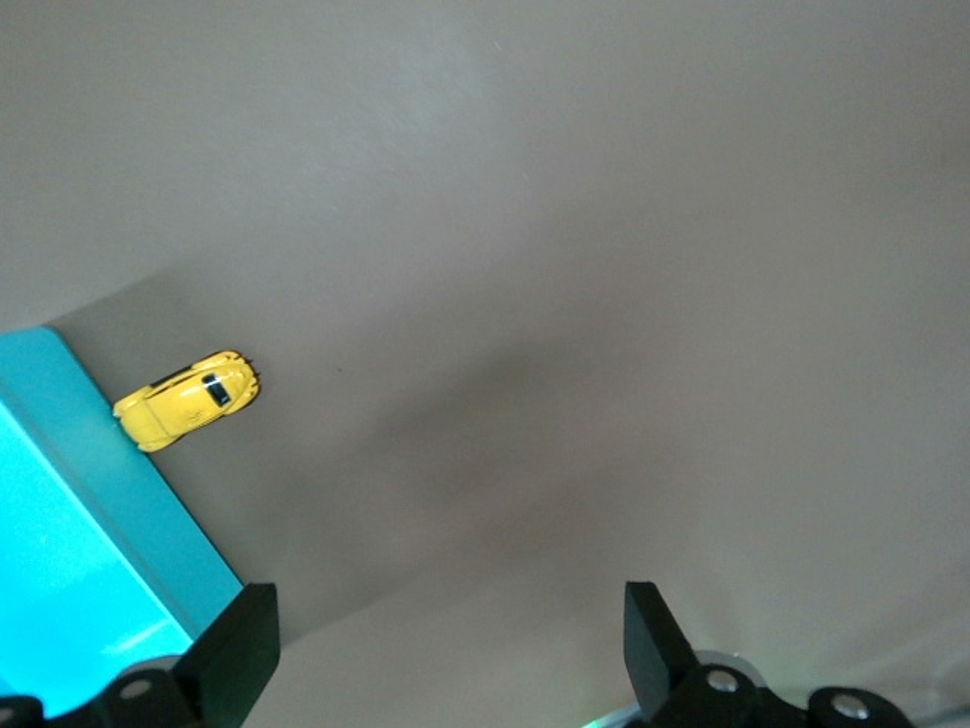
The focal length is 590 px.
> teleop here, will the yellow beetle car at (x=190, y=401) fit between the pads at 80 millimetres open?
yes
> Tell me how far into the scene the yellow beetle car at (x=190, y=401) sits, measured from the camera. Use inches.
17.4 inches
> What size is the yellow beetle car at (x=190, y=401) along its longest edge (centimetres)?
10.8 centimetres
